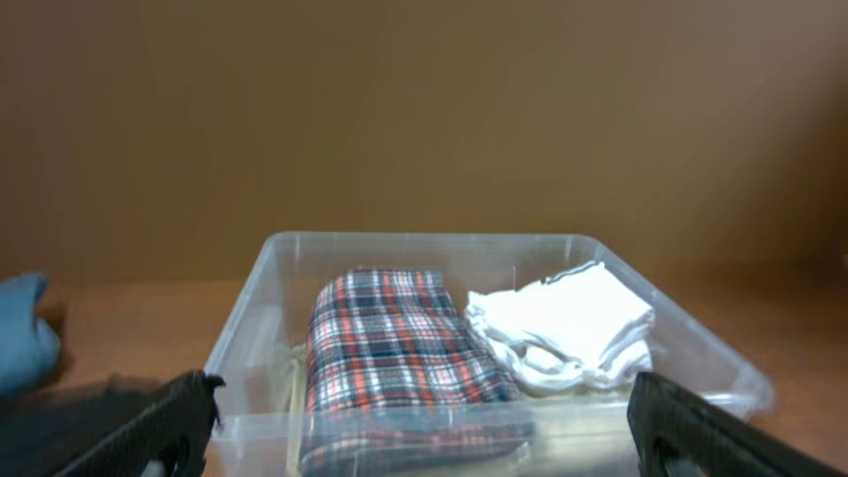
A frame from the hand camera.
To grasp the plaid garment at (399,350), the jaws have to slide left.
In the gripper's forward direction, the gap from the tips to the plaid garment at (399,350) measures 22 cm.
From the lens, the container at (424,239) is about 50 cm away.
